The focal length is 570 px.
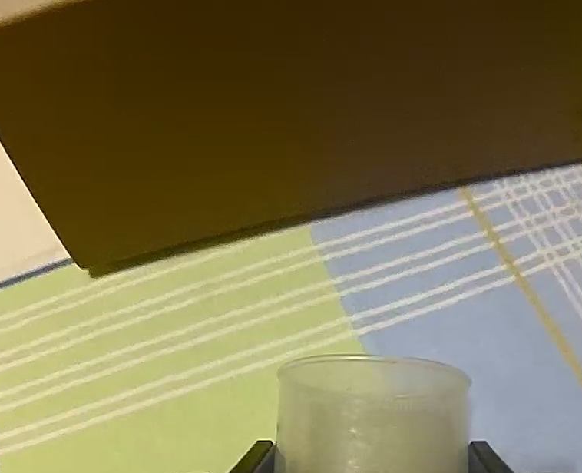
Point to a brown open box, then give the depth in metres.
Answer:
[370, 81], 0.169 metres

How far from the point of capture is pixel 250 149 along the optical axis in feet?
0.601

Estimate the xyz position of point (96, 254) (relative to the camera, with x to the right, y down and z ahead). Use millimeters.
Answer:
(-73, 5, 208)

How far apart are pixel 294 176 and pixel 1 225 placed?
0.138 metres

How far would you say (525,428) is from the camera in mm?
170

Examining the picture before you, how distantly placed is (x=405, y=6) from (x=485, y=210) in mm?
104

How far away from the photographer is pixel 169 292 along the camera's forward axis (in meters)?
0.212

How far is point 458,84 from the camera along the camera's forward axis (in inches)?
6.96

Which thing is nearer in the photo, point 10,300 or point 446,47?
point 446,47

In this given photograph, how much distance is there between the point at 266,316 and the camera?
0.204m

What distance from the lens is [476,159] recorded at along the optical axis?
0.700ft

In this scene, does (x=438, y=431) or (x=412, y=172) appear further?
(x=412, y=172)

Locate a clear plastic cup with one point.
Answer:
(372, 464)

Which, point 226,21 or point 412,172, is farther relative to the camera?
point 412,172

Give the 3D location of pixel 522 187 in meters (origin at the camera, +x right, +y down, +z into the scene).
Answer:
(0.096, -0.023, 0.228)

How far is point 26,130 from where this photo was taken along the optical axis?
0.499 feet

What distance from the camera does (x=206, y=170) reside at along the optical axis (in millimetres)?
186

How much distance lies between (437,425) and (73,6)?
0.431 ft

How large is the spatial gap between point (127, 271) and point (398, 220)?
0.353 ft
